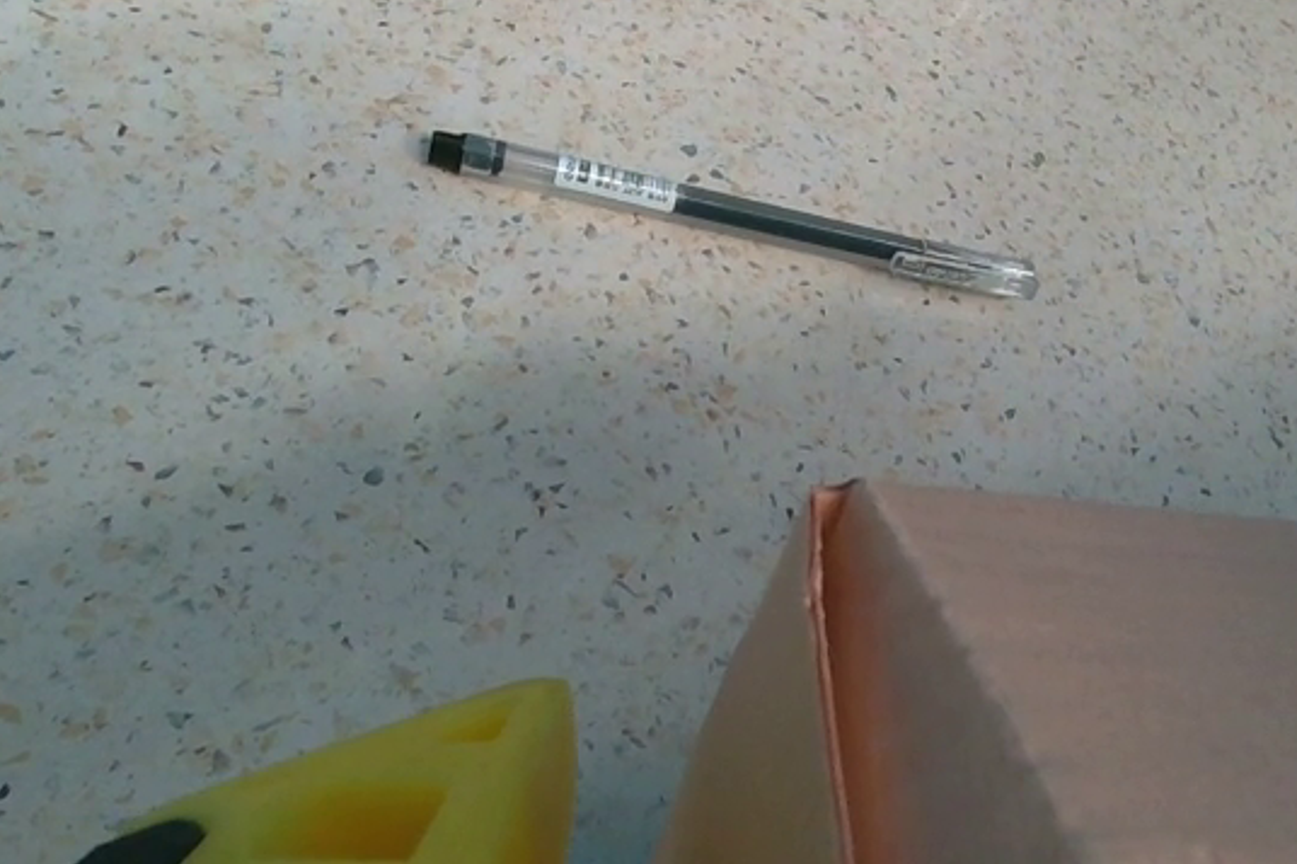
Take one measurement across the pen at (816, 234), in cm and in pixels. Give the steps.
Actual span ≈ 14.6 cm
Edge pixels: (422, 142), (1036, 286)
Span in the image = √((1036 − 422)² + (286 − 142)²) = 631 px
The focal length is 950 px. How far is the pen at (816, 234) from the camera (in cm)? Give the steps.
Distance from the camera = focal length × actual span ÷ span in the image = 950 × 14.6 ÷ 631 = 22.0 cm
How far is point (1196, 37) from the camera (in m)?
0.34
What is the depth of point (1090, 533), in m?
0.09
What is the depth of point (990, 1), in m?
0.30
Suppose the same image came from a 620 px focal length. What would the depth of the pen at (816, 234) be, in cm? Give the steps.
Distance from the camera = focal length × actual span ÷ span in the image = 620 × 14.6 ÷ 631 = 14.3 cm
